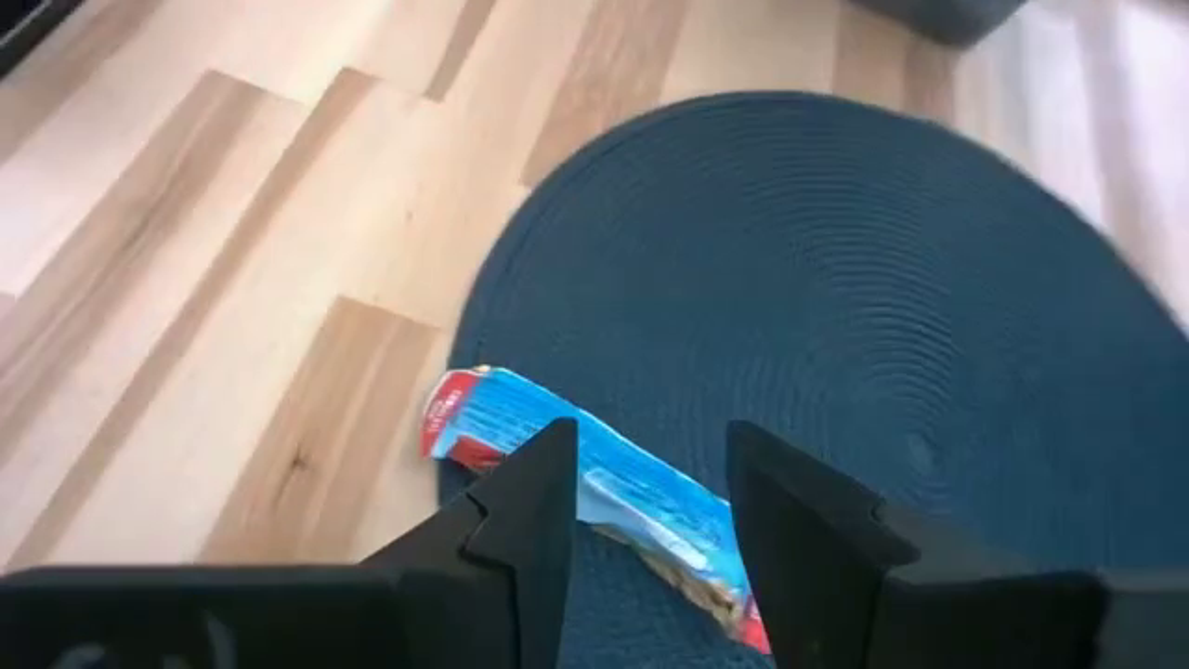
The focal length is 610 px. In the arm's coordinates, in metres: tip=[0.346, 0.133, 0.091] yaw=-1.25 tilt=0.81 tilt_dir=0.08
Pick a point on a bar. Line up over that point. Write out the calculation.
Bar: pixel (632, 500)
Where the gripper would land: (550, 520)
Error right in the image: about 0.021 m
Error up in the image: about 0.003 m
Image right, in the arm's axes = (cos(yaw), sin(yaw)) = (cos(-1.25), sin(-1.25)) = (0.315, -0.949)
Image up, in the arm's axes = (-sin(yaw), cos(yaw)) = (0.949, 0.315)
Move = error right * image right + error up * image up = 0.021 * (0.315, -0.949) + 0.003 * (0.949, 0.315) = (0.009, -0.019) m
Goal = tip + move = (0.346, 0.133) + (0.009, -0.019) = (0.355, 0.114) m
Length of the move = sqrt(0.009^2 + (-0.019)^2) = 0.021 m
Already lined up (within 0.02 m)? 0.021 >= 0.02, so no
